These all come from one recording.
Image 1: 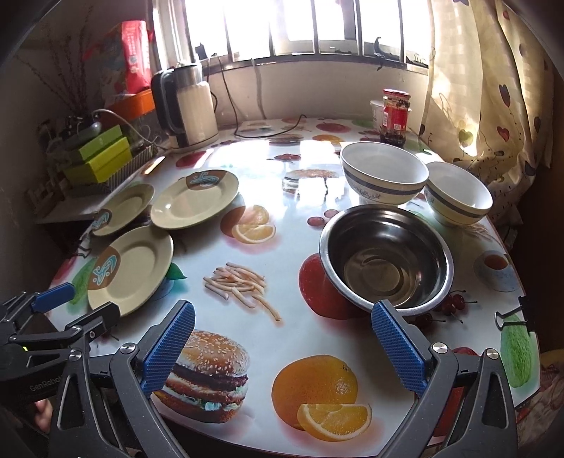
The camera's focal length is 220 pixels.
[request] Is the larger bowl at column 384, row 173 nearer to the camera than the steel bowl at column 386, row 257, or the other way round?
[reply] the steel bowl
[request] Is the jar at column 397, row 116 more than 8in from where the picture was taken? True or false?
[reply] true
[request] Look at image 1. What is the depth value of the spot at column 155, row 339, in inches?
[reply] 2.8in
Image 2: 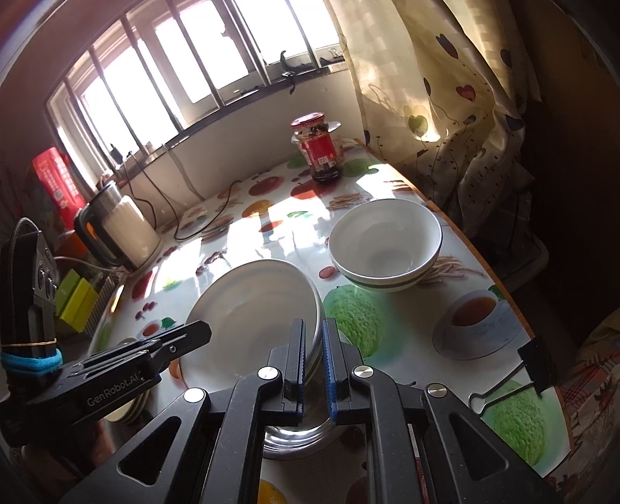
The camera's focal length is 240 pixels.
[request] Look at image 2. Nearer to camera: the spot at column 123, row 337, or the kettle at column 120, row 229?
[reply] the spot at column 123, row 337
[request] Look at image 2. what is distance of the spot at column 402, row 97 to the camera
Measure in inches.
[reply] 15.2in
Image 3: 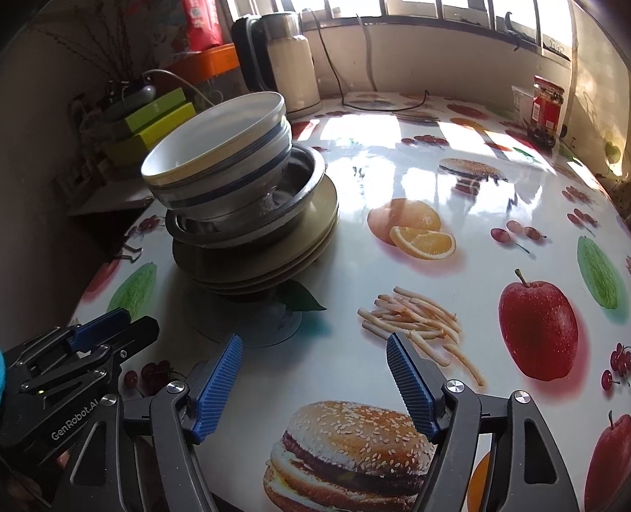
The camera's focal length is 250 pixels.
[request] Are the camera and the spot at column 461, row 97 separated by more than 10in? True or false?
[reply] true
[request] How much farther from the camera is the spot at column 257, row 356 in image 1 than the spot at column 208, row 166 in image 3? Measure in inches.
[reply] 1.6in
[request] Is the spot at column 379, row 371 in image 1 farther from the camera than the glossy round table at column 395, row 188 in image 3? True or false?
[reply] false
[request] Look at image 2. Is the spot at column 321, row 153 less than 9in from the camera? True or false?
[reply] false
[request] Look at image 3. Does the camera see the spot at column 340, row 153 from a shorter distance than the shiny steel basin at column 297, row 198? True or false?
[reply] false
